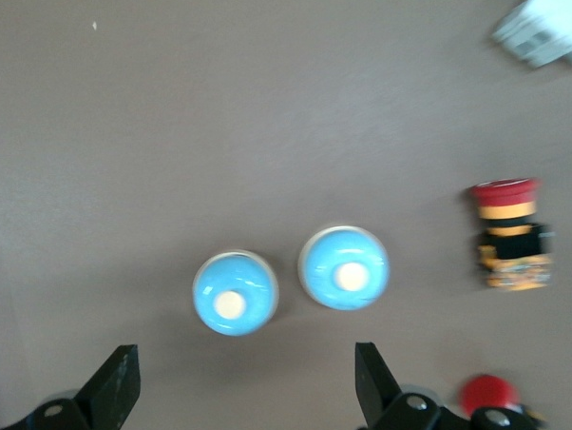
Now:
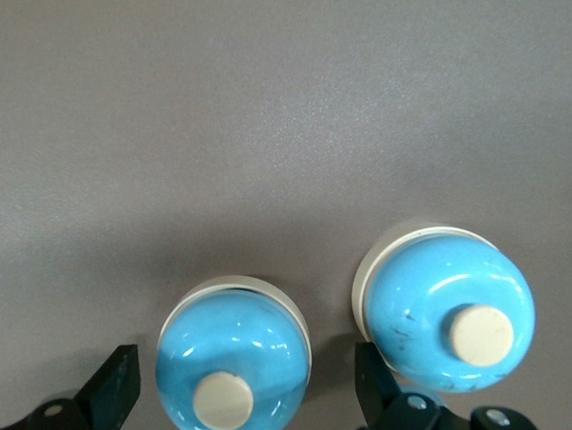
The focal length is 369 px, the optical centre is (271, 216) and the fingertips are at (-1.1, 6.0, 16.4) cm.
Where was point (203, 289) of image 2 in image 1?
[220, 255]
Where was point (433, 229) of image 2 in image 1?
[339, 227]
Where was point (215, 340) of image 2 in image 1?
[226, 278]
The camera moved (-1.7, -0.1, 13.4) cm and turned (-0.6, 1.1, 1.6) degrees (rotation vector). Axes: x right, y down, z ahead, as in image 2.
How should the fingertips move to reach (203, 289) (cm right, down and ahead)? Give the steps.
Same point in image 1: (220, 255)
Lens distortion: small
With the camera's turn undone = (220, 255) rotated by (0.6, -1.1, -1.6) degrees = (214, 253)
Disparity in y = 253 − 289 = -36 px
Pixels from centre = 253 − 216 = 37 px
Depth = (focal length × move down − pixels from centre × move ahead) ÷ disparity = (369 × (-0.1) − 37 × 13.4) ÷ (-36) = (-36.9 − 495.8) ÷ (-36) = -532.7 ÷ (-36) = 14.8 cm
Right of the camera = (x − centre x) × depth ÷ focal length = (203 − 271) × 14.8 ÷ 369 = -2.7 cm
Down from the camera = (y − centre y) × depth ÷ focal length = (289 − 216) × 14.8 ÷ 369 = 2.9 cm
From the fingertips = (right, down, depth) − fingertips = (-2.7, 2.9, 14.8) − (-1.1, 6.0, 16.4) = (-1.6, -3.1, -1.6) cm
Between the fingers? no
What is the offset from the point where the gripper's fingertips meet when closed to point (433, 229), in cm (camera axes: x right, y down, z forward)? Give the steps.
Same point in image 1: (339, 227)
Lens distortion: small
With the camera's turn undone = (339, 227) rotated by (0.6, -1.1, -1.6) degrees = (332, 221)
Disparity in x = 332 − 433 = -101 px
Pixels from centre = 332 − 271 = 61 px
Depth = (focal length × move right − pixels from centre × move ahead) ÷ disparity = (369 × (-1.7) − 61 × 13.4) ÷ (-101) = (-627.3 − 817.4) ÷ (-101) = -1444.7 ÷ (-101) = 14.3 cm
Right of the camera = (x − centre x) × depth ÷ focal length = (433 − 271) × 14.3 ÷ 369 = 6.3 cm
Down from the camera = (y − centre y) × depth ÷ focal length = (229 − 216) × 14.3 ÷ 369 = 0.5 cm
From the fingertips = (right, down, depth) − fingertips = (6.3, 0.5, 14.3) − (-1.1, 6.0, 16.4) = (7.4, -5.5, -2.1) cm
Between the fingers? no
